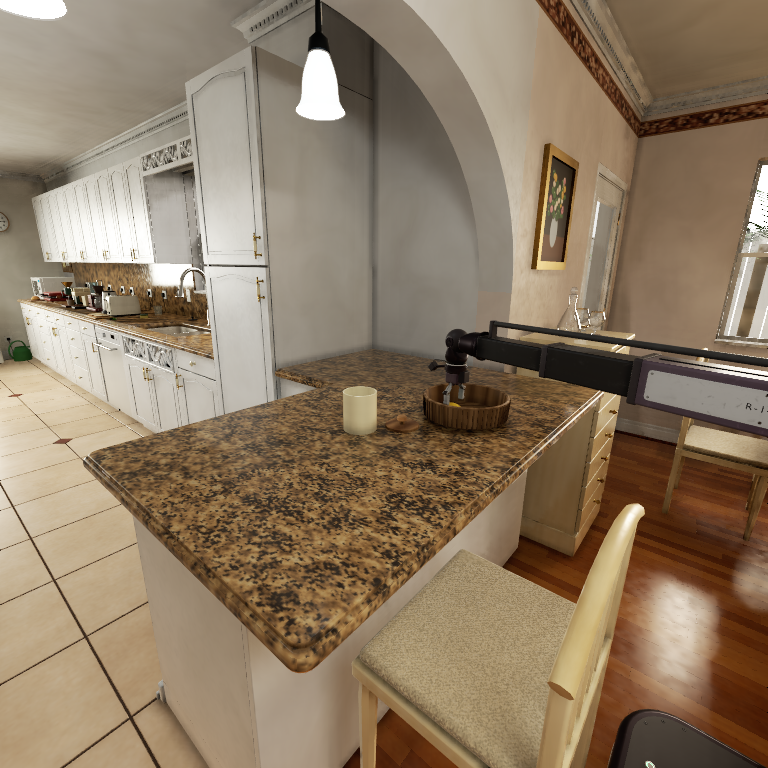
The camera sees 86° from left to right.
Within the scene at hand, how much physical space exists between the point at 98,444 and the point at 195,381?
1360 millimetres

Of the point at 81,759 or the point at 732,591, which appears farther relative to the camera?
the point at 732,591

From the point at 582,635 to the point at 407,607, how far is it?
1.705ft

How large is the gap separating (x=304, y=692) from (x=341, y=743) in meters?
0.34

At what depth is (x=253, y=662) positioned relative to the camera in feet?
2.75

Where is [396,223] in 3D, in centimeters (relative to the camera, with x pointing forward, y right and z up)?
(221.6, 6.8, 87.3)

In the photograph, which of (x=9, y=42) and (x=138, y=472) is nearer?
(x=138, y=472)

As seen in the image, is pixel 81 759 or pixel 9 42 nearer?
pixel 81 759

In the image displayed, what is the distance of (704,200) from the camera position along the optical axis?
9.796 feet

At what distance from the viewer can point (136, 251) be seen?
3679 millimetres

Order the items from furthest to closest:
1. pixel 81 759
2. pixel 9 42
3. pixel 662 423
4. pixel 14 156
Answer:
pixel 14 156 > pixel 662 423 > pixel 9 42 > pixel 81 759

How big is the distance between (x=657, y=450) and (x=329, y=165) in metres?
3.25

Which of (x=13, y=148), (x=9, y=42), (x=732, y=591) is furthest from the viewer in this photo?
(x=13, y=148)

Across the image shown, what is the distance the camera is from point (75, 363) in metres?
4.42

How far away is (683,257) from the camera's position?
3130 mm

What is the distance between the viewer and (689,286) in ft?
10.31

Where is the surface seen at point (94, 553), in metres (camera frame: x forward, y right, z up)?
(2.054, -1.460, -0.855)

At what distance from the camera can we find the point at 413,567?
27.81 inches

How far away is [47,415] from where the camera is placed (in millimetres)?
3892

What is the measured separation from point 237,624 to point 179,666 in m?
0.55

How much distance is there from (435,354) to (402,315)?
302 mm

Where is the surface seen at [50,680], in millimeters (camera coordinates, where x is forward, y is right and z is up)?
(1428, -1169, -1039)

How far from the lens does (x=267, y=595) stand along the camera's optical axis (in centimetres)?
62.1
